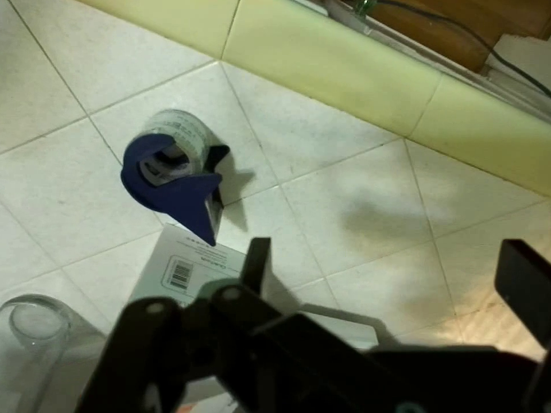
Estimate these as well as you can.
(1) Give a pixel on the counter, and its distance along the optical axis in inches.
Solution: <357, 189>, 14.0 in
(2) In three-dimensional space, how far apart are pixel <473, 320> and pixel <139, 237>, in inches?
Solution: approx. 13.6 in
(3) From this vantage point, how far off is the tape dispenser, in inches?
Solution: approx. 11.6 in
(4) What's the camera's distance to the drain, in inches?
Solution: I'd need a view that shows the drain, and this one doesn't.
